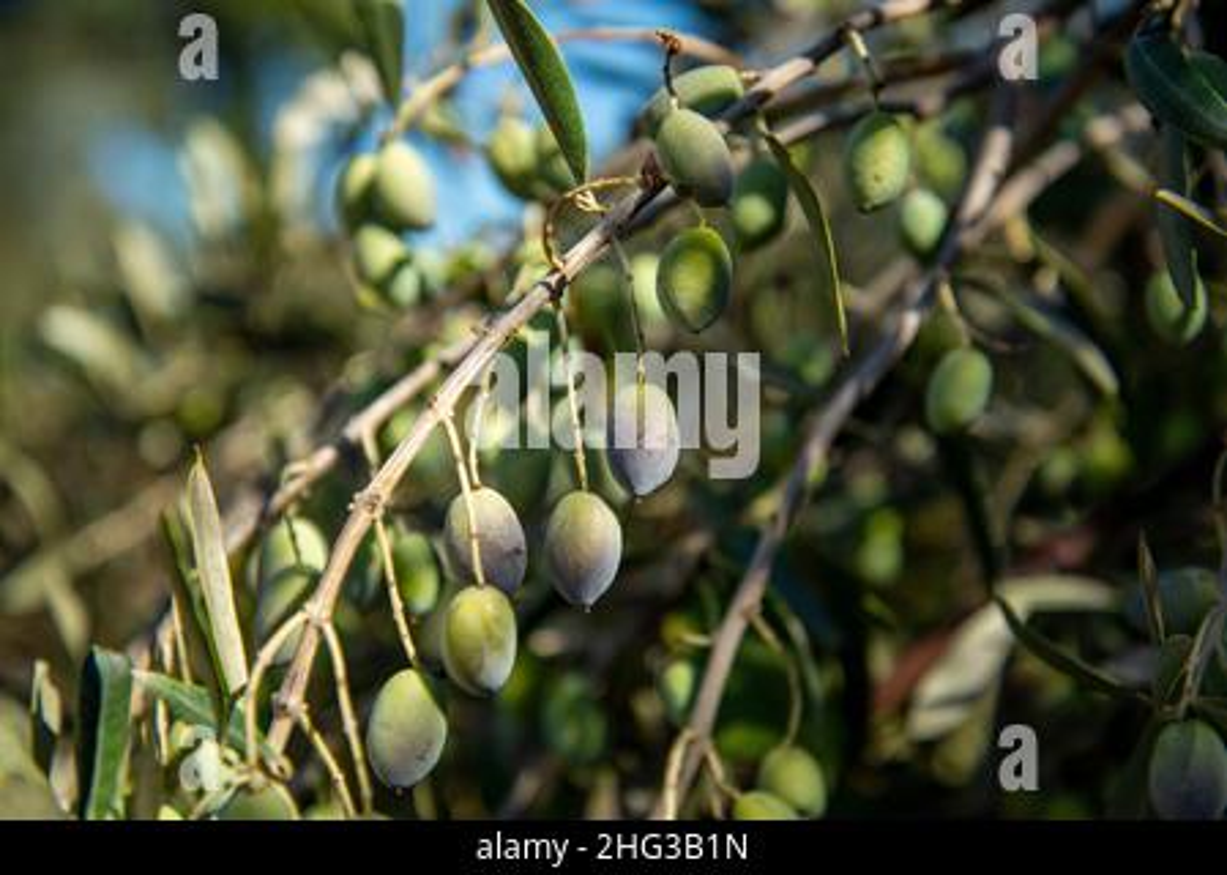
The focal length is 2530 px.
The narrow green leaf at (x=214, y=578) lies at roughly 17.9 in from the camera.
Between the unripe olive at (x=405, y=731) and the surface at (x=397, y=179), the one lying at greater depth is the surface at (x=397, y=179).
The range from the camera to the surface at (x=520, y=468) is 21.7 in.
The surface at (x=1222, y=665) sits 18.7 in from the camera.
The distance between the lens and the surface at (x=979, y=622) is 26.3 in.
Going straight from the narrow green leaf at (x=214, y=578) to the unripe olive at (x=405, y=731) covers 1.7 in.
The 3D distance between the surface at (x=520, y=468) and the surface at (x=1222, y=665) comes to 6.3 in.
